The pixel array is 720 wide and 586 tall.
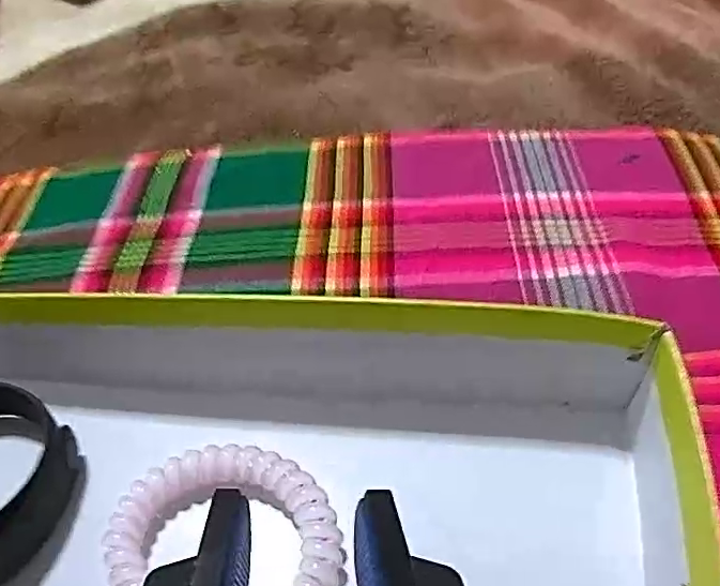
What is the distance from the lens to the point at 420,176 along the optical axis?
0.239m

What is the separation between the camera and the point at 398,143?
0.256 metres

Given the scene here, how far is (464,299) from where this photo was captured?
19.6 cm

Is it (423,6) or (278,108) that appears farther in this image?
(423,6)

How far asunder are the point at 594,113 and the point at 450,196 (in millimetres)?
190

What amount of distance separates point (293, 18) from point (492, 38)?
0.514ft

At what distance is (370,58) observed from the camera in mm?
453

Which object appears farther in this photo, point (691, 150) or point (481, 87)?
point (481, 87)

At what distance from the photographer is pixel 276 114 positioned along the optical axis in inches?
15.72

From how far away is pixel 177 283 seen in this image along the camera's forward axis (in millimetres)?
208

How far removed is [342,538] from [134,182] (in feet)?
0.562

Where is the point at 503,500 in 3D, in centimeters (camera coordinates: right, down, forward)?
(3.5, 4.8, 14.8)

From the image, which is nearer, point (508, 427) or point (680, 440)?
point (680, 440)

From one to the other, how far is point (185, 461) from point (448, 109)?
0.288 meters

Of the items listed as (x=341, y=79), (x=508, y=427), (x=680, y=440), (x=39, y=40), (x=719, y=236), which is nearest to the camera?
(x=680, y=440)

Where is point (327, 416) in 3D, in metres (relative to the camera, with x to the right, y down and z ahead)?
(-0.008, 0.031, 0.165)

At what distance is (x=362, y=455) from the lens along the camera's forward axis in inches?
6.25

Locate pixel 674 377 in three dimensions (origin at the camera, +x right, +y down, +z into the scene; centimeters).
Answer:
(7.0, 1.7, 13.3)

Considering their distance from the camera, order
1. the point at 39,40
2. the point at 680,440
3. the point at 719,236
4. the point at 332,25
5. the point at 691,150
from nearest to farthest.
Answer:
the point at 680,440, the point at 719,236, the point at 691,150, the point at 332,25, the point at 39,40

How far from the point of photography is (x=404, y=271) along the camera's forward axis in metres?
0.204

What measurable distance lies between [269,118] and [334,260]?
21.5cm

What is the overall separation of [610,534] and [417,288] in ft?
0.302

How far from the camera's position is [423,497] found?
0.150 meters
